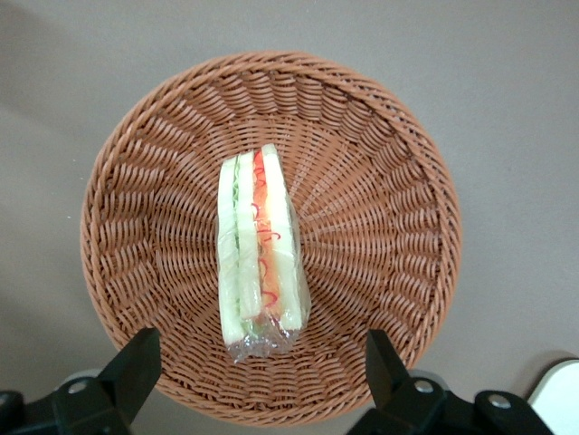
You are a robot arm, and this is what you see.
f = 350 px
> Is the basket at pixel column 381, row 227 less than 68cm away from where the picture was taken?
yes
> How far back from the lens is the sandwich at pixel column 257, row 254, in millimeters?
about 220mm
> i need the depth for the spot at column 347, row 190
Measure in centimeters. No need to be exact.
about 30cm
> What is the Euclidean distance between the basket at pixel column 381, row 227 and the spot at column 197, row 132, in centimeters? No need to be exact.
about 18cm
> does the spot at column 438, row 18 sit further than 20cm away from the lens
yes
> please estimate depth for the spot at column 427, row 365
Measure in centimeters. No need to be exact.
about 34cm
